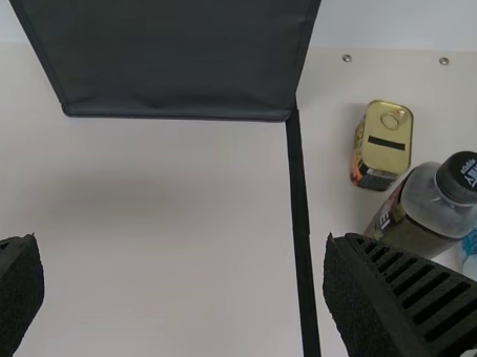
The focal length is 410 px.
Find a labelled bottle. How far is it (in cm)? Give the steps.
Location: (430, 212)
Edge pixels: (405, 181), (470, 230)
Apparent size = sqrt((470 - 405)^2 + (230 - 181)^2) = 81 px
Real size: about 6.6 cm
Distance = focal length * real size / apparent size = 410 * 6.6 / 81 = 33.4 cm
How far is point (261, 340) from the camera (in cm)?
42.3
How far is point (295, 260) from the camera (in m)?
0.459
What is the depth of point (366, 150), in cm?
46.6
